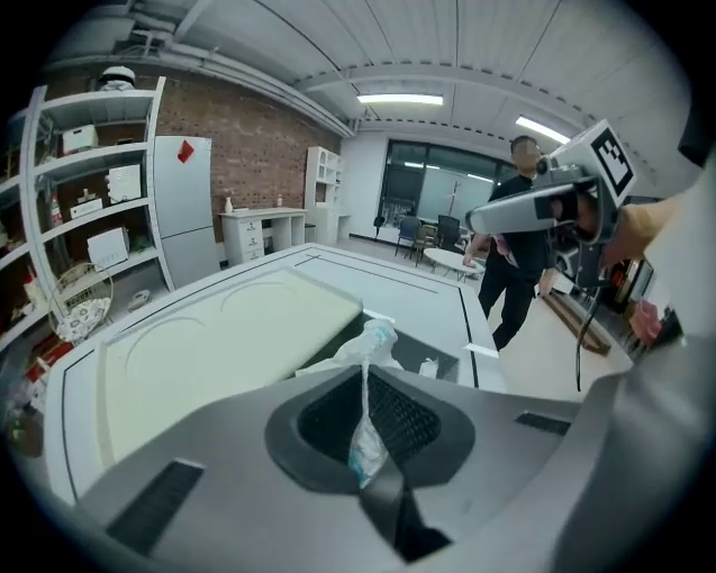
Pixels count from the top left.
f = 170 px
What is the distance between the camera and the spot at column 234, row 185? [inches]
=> 71.2
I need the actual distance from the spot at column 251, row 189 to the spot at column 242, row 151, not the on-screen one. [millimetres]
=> 563
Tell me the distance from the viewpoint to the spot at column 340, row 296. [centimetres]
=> 19.7
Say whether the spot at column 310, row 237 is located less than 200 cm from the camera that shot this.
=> no
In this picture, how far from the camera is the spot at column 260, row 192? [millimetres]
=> 2220
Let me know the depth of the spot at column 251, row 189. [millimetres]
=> 2059
